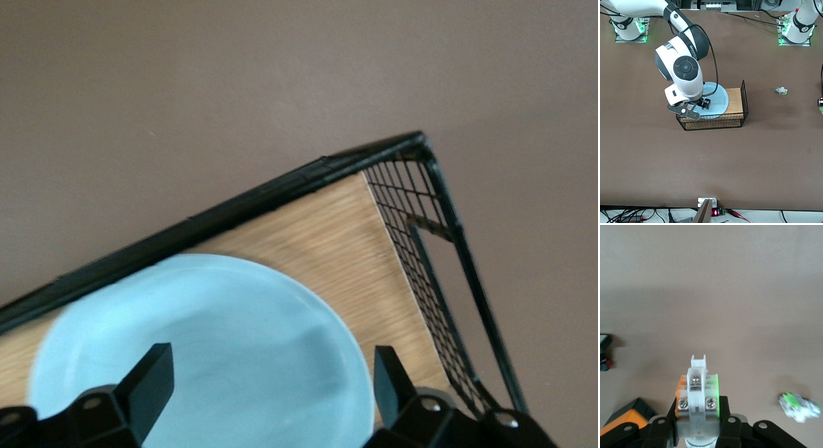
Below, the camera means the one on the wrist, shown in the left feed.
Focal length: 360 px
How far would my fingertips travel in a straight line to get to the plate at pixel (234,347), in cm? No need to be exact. About 6 centimeters
